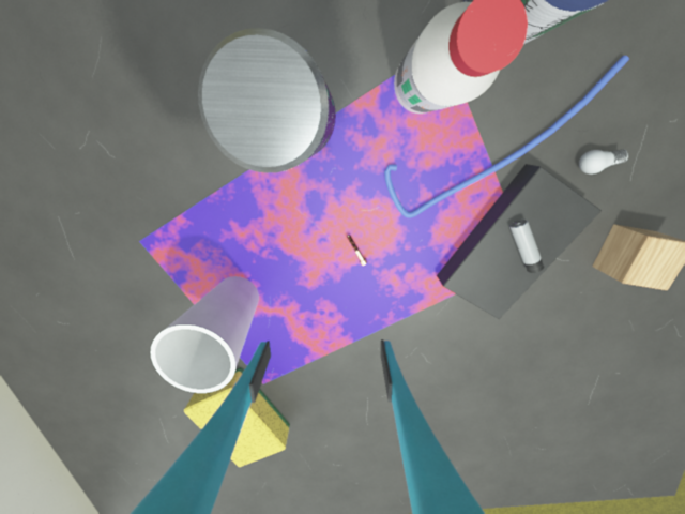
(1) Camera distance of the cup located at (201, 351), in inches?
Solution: 11.4
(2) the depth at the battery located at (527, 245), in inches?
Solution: 10.7
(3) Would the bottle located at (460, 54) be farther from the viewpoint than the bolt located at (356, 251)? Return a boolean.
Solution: false
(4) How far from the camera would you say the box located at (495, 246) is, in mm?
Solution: 288
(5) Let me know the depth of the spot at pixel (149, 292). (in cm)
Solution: 34.6
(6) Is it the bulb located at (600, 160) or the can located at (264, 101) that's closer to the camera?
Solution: can
